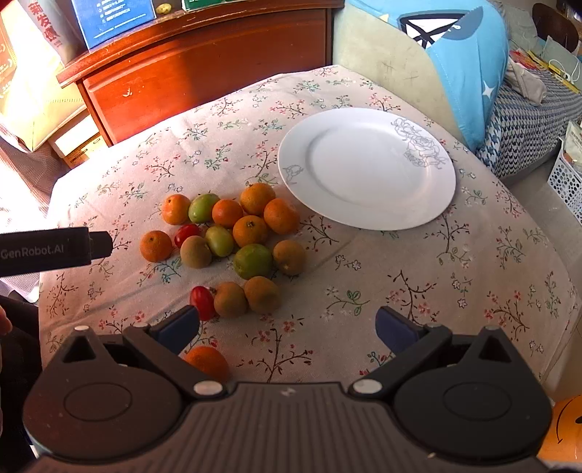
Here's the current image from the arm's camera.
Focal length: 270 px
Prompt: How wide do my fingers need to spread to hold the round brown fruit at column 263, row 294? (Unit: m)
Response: The round brown fruit at column 263, row 294: about 0.025 m.

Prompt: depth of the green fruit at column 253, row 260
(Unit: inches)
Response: It's 8.3 in away.

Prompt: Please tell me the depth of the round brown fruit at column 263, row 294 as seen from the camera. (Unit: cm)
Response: It's roughly 19.7 cm from the lens.

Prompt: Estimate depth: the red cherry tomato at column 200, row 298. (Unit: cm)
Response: I'd estimate 20.4 cm.

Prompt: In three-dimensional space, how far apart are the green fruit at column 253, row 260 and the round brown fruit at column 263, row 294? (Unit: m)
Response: roughly 0.030 m

